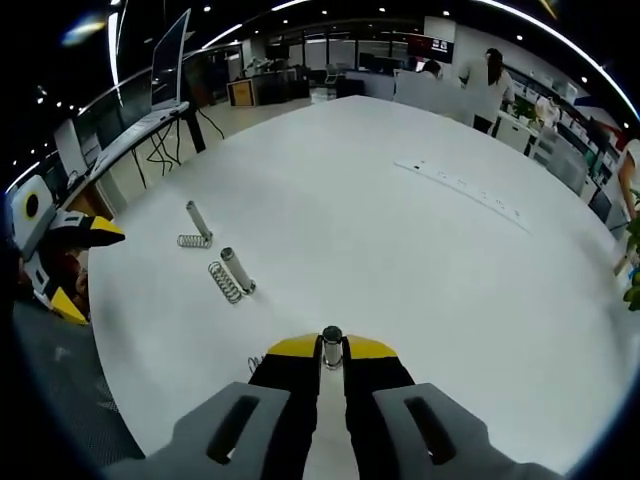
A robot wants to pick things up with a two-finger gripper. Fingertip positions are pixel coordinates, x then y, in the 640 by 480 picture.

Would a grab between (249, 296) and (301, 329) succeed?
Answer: No

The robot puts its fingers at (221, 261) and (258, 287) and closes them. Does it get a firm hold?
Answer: Yes

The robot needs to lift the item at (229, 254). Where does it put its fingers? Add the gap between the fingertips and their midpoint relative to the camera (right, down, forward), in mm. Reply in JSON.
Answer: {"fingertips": [[213, 288], [247, 249]], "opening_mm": 51, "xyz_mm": [-90, 22, 182]}

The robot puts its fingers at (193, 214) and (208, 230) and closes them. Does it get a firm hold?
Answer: Yes

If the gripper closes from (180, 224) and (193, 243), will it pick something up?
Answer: No

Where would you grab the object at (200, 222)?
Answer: [[186, 226], [213, 216]]

